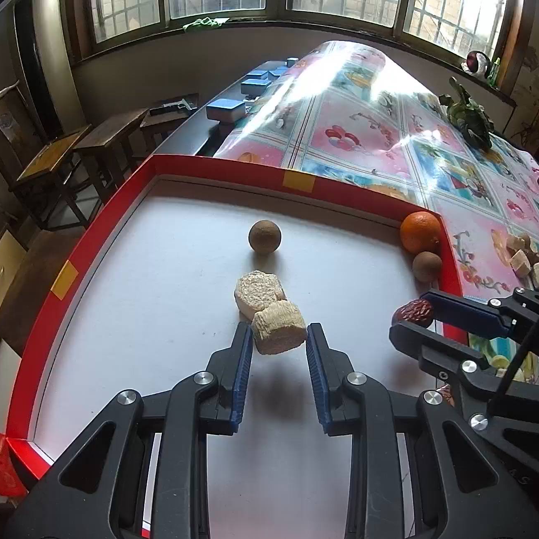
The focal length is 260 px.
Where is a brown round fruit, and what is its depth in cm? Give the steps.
Pixel: (263, 234)
Edge pixels: (248, 237), (281, 237)
Span in pixels = 281 - 248 = 33 px
Actual span ~ 2.1 cm
Depth = focal length * actual span / span in pixels = 260 * 2.1 / 33 = 16.5 cm
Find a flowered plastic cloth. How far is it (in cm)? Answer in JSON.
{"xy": [344, 115], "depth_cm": 28.3}
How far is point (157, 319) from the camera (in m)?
0.14
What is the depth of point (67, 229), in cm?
111.1
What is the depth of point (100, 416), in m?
0.05
